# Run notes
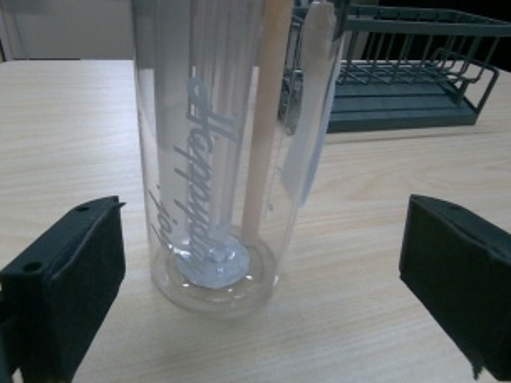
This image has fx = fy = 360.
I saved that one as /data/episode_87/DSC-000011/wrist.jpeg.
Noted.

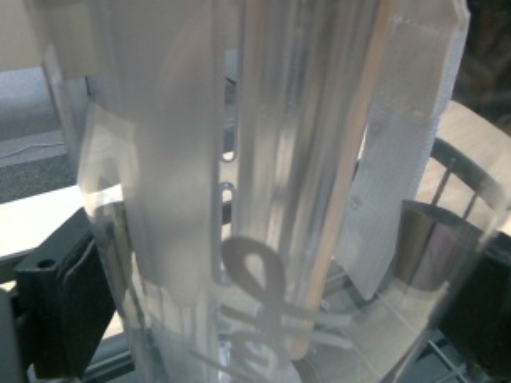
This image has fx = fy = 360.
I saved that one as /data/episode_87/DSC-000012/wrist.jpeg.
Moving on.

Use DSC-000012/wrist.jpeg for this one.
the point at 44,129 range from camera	146.4 cm.
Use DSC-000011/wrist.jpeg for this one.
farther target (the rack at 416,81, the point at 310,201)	The rack at 416,81.
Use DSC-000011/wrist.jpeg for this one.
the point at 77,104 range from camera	35.0 cm.
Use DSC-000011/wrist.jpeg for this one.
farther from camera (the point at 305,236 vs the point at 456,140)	The point at 456,140.
